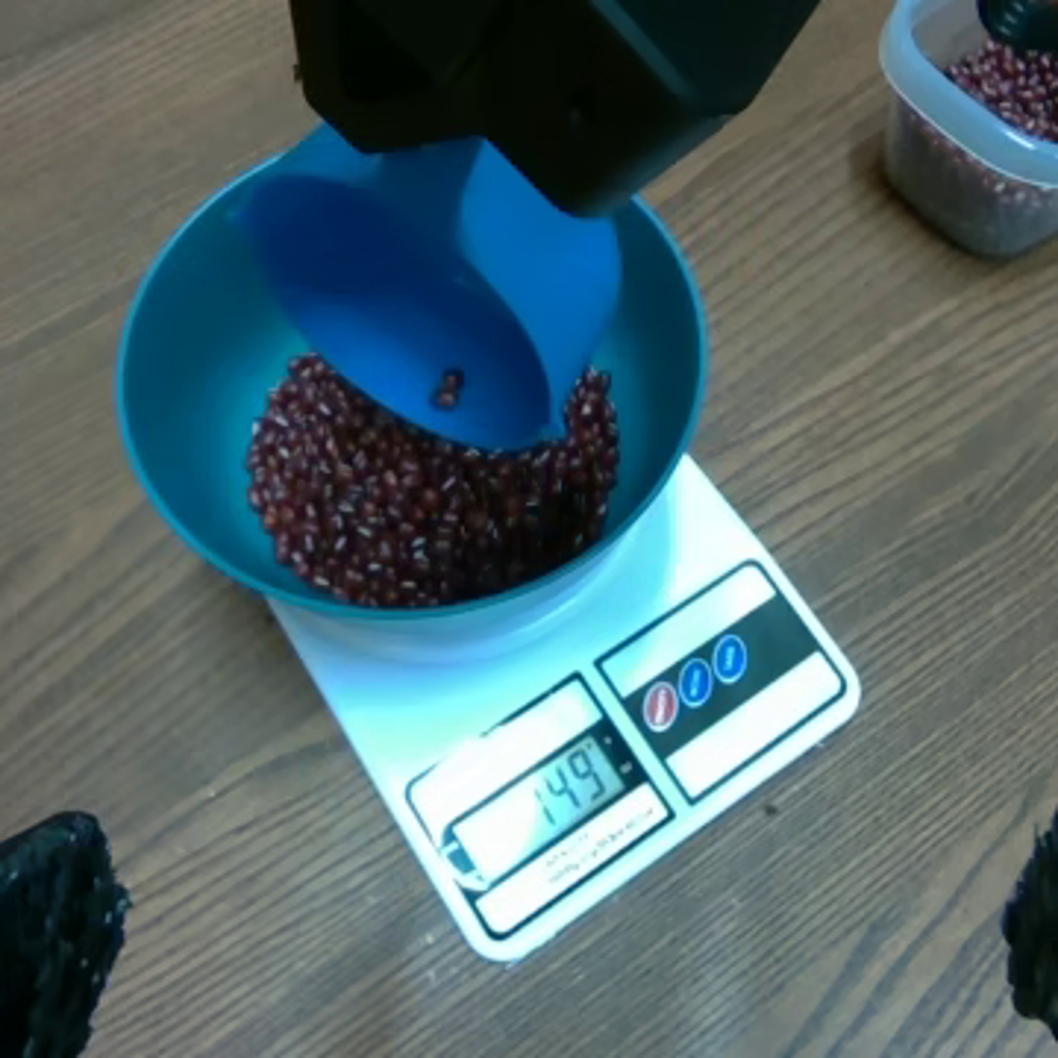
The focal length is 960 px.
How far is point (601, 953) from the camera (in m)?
0.300
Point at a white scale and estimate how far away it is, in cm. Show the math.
Position in the image: (571, 718)
Edges: (379, 793), (769, 559)
Size in pixels = √((769 − 379)² + (793 − 559)²) = 455 px
Real size ≈ 15.2 cm
Depth = focal length × real size / size in pixels = 960 × 15.2 / 455 = 32.1 cm
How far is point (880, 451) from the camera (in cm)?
37.6
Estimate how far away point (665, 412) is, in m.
0.287
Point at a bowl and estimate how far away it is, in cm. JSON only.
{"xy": [213, 339], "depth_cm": 30.6}
